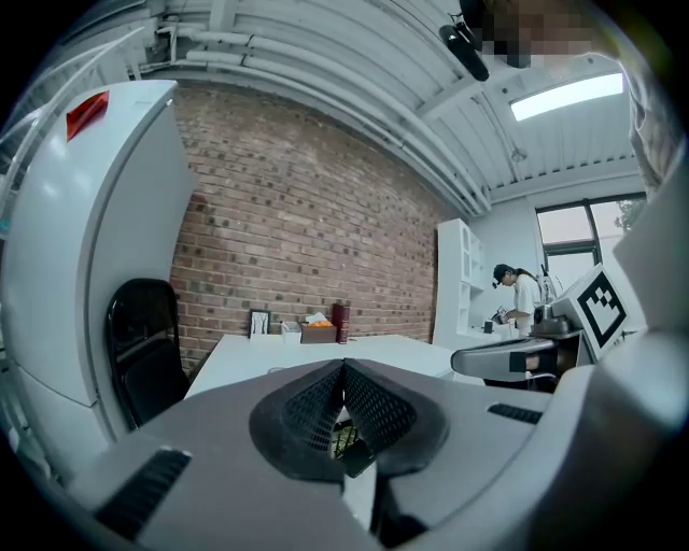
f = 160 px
Tell me how far into the scene the spot at pixel (271, 210) sits, measured from the camera. I need it in centimeters. The distance between the lens and the spot at pixel (271, 210) is 87.5 centimeters.
Tell me how far into the scene the spot at pixel (227, 193) sits, measured from the camera. I need it in centimeters. The distance between the lens and the spot at pixel (227, 193) is 74.7 centimeters.
Tell me how far into the scene the spot at pixel (352, 270) sits, measured from the camera. I need it in centimeters. The distance between the lens and the spot at pixel (352, 270) is 113.4 centimeters.
Tell me how far into the scene the spot at pixel (205, 324) sits, measured from the camera. I need it in centimeters. The distance between the lens and the spot at pixel (205, 324) is 66.6 centimeters.
Tell me how far into the scene the spot at pixel (392, 302) sits, measured from the camera. I need it in centimeters. The distance between the lens and the spot at pixel (392, 302) is 131.6 centimeters.
